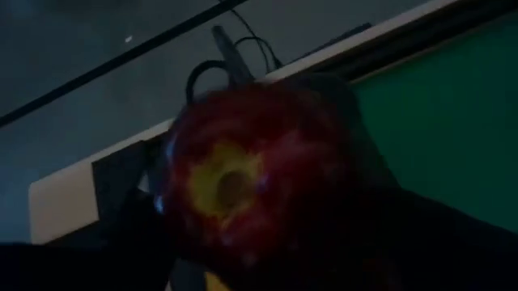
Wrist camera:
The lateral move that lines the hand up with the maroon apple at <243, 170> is 1.5 cm left.
